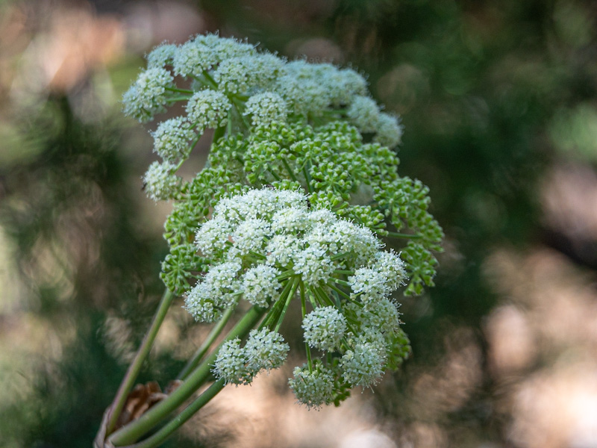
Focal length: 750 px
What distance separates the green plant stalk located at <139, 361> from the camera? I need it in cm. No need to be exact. 21 cm
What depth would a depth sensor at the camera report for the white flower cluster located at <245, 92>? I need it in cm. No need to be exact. 21 cm
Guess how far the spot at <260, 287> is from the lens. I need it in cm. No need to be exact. 17 cm
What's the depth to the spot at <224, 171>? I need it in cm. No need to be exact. 19 cm
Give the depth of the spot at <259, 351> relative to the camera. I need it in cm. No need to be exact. 17 cm
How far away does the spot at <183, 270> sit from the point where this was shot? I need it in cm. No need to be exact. 19 cm
